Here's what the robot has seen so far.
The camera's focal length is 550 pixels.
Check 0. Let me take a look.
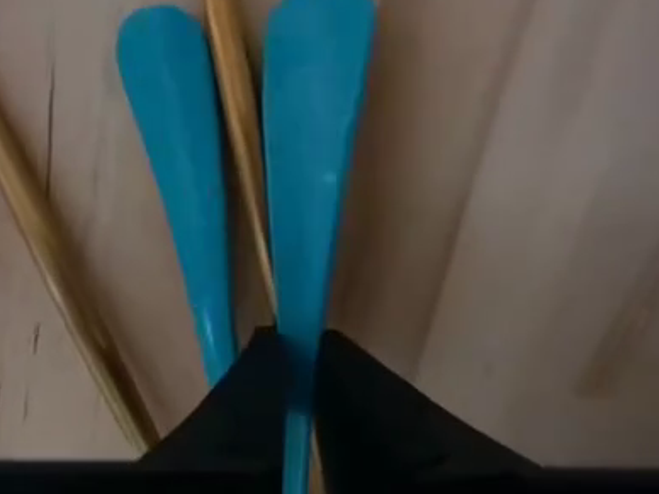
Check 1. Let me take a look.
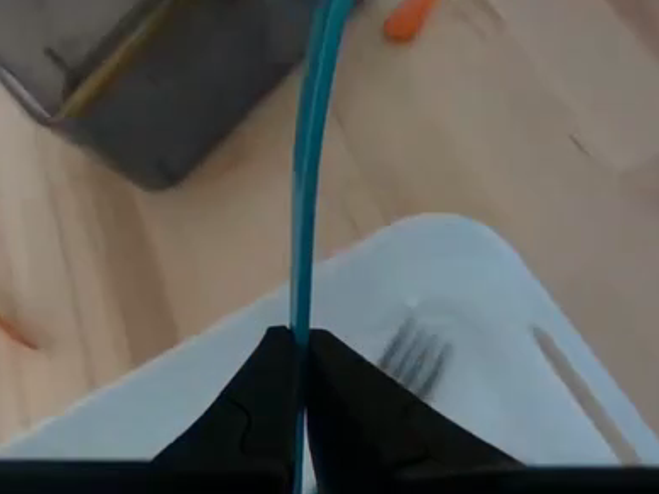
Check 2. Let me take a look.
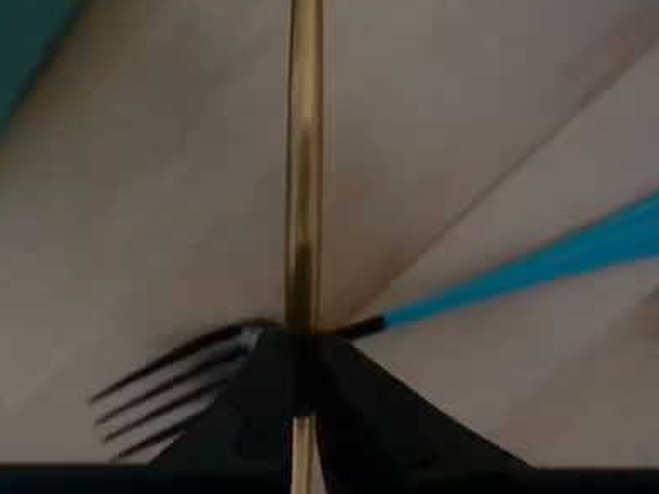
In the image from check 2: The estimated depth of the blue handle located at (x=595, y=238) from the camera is 5.9 inches.
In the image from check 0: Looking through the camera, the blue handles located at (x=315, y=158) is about 3.6 inches away.
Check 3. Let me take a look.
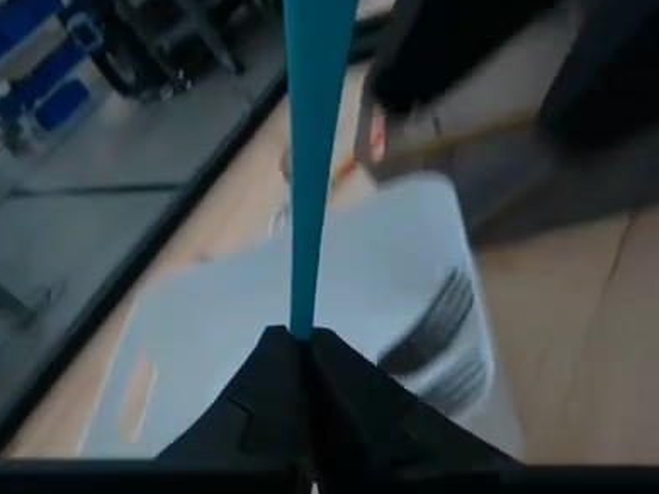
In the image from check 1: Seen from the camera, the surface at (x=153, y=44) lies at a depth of 8.8 inches.
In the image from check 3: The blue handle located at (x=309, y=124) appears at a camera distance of 3.5 inches.
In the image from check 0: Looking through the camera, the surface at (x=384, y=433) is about 2.6 inches away.
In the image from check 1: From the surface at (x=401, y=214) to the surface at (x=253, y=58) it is 4.1 inches.
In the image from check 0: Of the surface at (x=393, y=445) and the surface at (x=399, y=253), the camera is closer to the surface at (x=393, y=445).
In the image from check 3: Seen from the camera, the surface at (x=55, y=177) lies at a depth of 157.4 inches.
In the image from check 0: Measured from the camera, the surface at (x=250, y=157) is 3.8 inches away.
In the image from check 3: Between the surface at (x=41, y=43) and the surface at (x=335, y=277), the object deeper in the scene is the surface at (x=41, y=43).
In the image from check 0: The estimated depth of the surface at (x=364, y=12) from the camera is 3.5 inches.
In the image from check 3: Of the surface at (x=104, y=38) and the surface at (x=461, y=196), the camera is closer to the surface at (x=461, y=196).
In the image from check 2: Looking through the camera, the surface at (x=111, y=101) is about 5.5 inches away.
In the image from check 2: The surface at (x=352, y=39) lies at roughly 5.6 inches from the camera.
